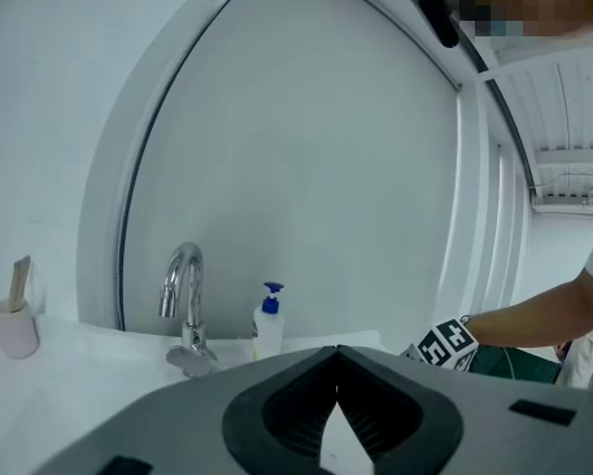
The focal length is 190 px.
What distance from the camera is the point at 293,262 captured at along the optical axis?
0.649 m

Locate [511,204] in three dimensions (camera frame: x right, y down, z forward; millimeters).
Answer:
(2041, -361, 1201)

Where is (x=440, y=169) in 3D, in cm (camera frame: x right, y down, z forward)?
(82.8, -41.8, 93.0)

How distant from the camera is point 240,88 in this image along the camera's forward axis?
0.544 meters

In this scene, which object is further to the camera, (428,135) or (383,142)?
(428,135)

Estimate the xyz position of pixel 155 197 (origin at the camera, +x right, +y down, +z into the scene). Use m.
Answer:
(-0.390, -0.109, 0.494)

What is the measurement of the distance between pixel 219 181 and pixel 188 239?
185 mm

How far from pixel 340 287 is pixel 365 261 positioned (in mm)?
151

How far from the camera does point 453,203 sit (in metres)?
1.003

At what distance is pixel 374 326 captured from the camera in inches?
31.85

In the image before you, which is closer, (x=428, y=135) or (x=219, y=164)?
(x=219, y=164)

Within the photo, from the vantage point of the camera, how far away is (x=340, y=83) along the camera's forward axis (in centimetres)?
66.3

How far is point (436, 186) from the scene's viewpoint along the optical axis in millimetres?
922

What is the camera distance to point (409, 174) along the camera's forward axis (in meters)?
0.827

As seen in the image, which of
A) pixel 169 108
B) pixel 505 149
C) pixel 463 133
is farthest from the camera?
pixel 505 149

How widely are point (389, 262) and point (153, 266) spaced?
0.878 meters

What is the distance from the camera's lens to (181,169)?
0.512 metres

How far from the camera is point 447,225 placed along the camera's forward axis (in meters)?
0.989

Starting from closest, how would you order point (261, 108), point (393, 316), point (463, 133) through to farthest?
point (261, 108)
point (393, 316)
point (463, 133)

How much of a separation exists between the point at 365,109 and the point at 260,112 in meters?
0.444

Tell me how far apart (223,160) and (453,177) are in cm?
130.2

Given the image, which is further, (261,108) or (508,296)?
(508,296)

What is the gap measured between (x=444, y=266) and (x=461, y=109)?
117.8 centimetres
